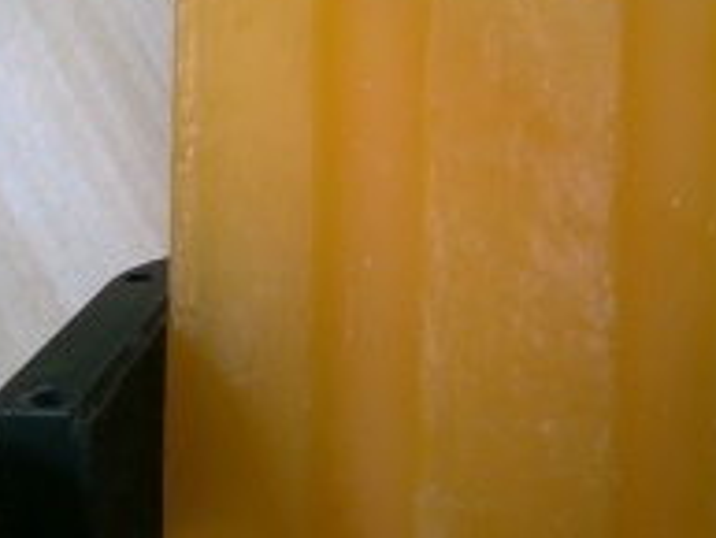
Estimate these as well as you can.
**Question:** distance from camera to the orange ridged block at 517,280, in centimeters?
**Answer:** 7.6 cm

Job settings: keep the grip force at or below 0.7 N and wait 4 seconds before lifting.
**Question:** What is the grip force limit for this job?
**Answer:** 0.7 N

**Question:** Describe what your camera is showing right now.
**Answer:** A close view of a translucent, amber-coloured surface with lengthwise ridges and grooves, beside a black part with small holes and a pale, streaked surface.

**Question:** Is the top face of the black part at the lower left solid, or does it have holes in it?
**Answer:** It has small round holes in it.

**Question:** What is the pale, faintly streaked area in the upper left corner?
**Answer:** A light surface that looks like wood grain

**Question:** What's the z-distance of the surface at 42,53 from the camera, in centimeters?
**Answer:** 13.8 cm

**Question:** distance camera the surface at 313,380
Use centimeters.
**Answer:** 7.9 cm

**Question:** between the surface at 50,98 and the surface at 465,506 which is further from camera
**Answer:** The surface at 50,98

